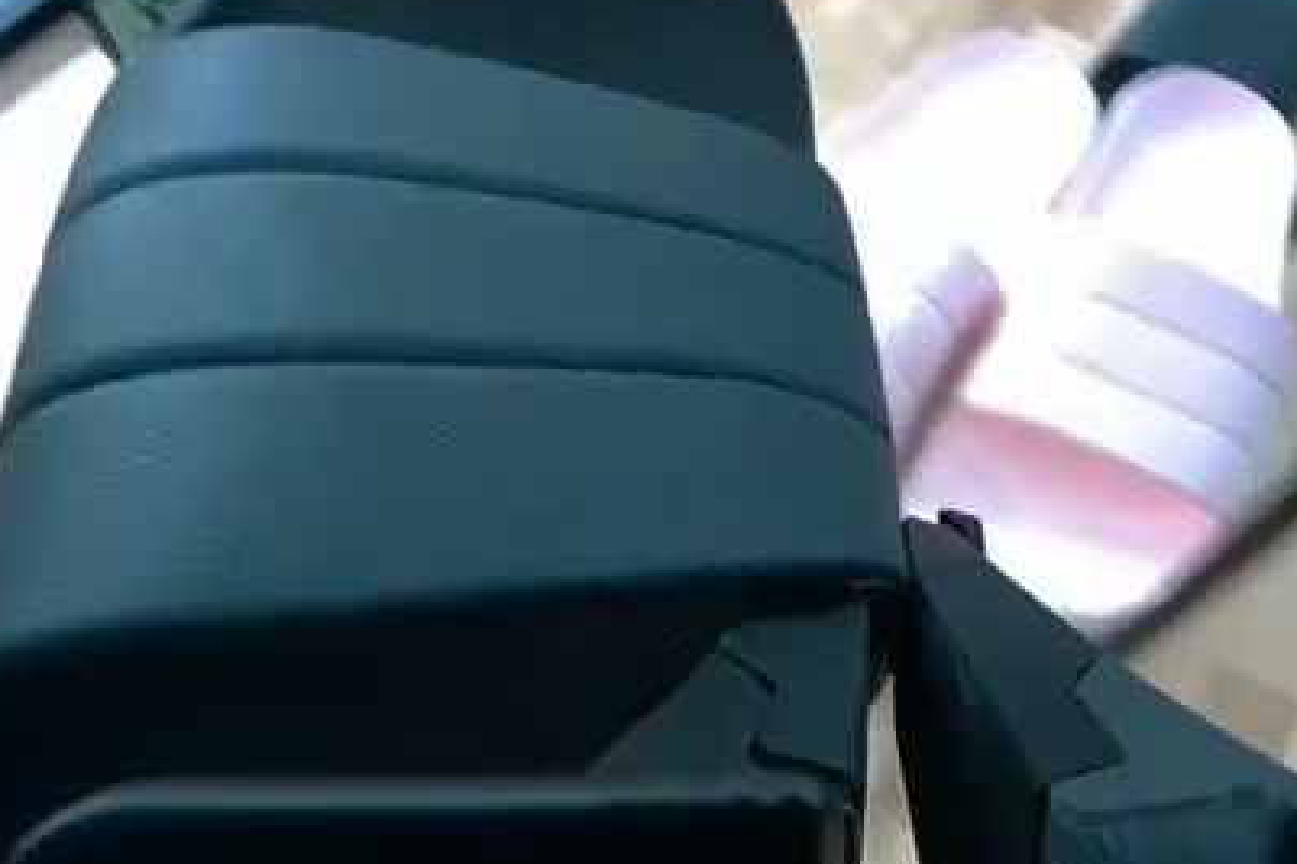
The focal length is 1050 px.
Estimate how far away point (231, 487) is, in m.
0.079
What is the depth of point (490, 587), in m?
0.081
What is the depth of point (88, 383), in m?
0.081
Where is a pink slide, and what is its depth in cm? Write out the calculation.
Location: (1098, 448)
Edge pixels: (1011, 311), (1286, 396)
Size in the image = √((1286 − 1011)² + (396 − 311)²) = 288 px
Actual size ≈ 9.3 cm
Depth = focal length × actual size ÷ size in the image = 1050 × 9.3 ÷ 288 = 33.9 cm
